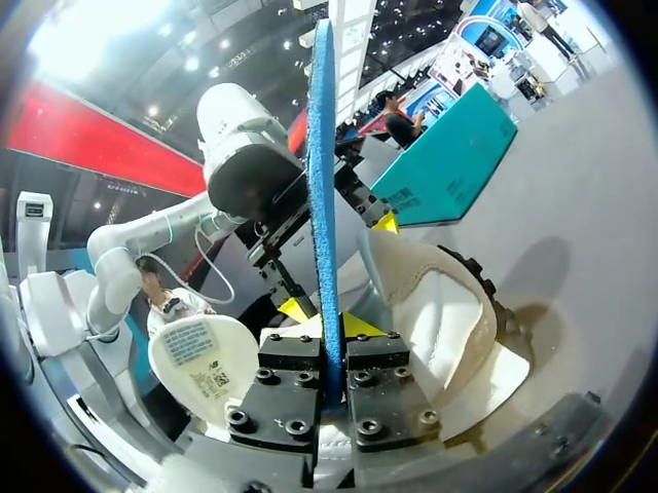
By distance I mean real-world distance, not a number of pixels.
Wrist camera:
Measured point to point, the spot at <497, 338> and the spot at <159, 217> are 718 mm apart.
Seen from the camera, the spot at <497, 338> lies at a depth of 105 mm.
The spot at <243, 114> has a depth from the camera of 205 mm.
